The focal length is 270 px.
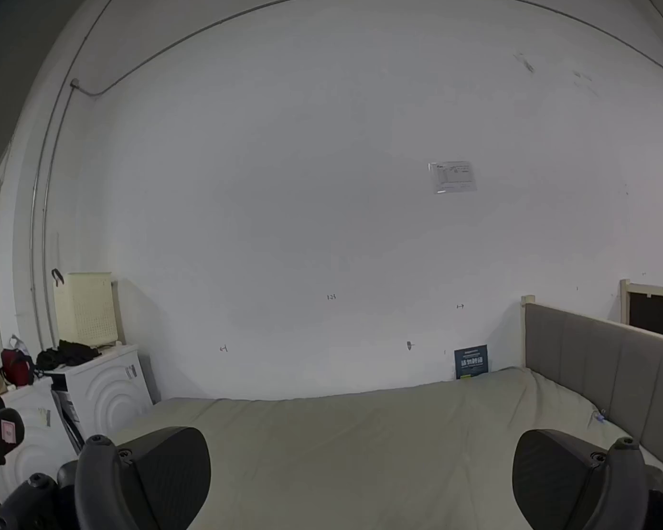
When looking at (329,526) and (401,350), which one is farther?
(401,350)

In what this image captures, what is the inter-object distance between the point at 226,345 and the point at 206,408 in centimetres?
35.6

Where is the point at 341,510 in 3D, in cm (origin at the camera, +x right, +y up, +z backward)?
(0.6, -57.2, -46.0)

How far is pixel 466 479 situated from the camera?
468 mm

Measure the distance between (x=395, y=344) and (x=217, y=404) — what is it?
0.98m

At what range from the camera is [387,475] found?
562 mm

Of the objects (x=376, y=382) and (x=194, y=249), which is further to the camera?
(x=194, y=249)

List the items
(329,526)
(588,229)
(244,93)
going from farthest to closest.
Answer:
(244,93)
(588,229)
(329,526)

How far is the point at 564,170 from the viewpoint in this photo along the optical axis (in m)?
1.10

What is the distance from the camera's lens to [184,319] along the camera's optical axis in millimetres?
1437

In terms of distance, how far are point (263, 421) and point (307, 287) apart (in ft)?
2.14

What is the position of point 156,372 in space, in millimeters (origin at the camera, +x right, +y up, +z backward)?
(-1185, -659, -1473)

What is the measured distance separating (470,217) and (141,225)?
6.417ft

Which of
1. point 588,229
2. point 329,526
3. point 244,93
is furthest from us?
point 244,93

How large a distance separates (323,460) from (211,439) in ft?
1.61

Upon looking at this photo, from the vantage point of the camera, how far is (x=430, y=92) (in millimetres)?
1240

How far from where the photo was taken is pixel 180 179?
4.855 feet

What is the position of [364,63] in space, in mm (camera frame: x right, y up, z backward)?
(150, 1182, -1306)

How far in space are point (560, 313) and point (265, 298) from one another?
4.373 feet

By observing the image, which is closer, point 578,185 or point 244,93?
point 578,185

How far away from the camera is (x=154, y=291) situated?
4.876 feet

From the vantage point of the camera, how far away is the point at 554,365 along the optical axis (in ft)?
2.50

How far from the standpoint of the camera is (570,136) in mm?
1086
